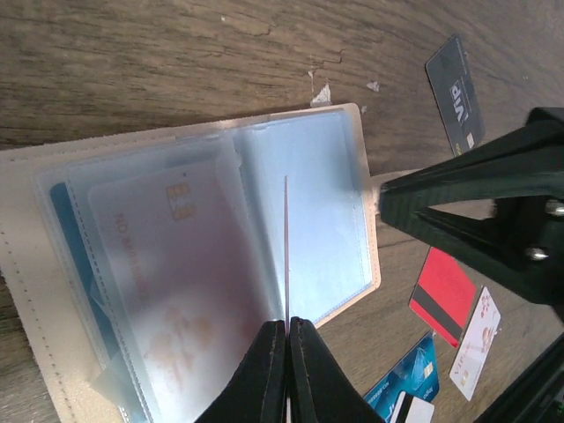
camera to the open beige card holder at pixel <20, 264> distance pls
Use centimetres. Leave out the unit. 10.0
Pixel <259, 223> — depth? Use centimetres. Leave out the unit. 14.2
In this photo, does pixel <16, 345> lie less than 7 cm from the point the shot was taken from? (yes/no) no
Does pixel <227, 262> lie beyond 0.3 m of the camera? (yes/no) no
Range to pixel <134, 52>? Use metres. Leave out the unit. 0.116
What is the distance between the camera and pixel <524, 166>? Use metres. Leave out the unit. 0.127
